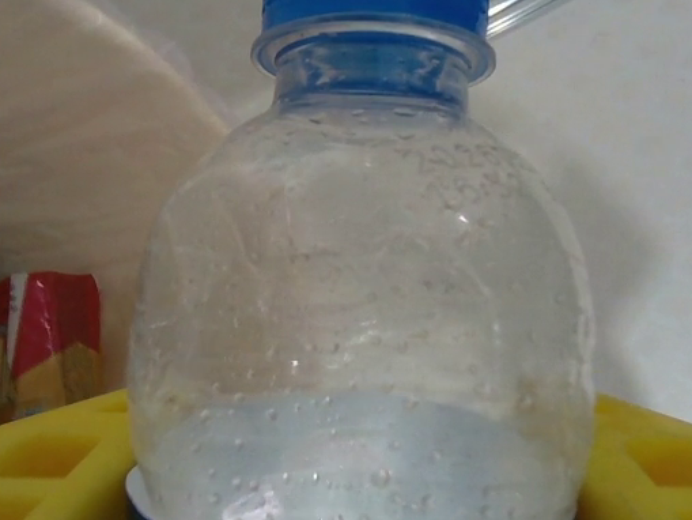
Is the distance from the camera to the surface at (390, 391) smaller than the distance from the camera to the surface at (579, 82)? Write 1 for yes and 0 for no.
1
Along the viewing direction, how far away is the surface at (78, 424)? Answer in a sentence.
That's 7.5 cm.
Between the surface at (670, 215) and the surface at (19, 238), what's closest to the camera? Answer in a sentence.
That would be the surface at (19, 238).
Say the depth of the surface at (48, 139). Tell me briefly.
About 27.6 cm from the camera.
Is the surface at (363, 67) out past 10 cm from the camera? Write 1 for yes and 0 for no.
0
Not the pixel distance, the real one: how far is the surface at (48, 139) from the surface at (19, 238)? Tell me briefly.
8.8 cm or so.
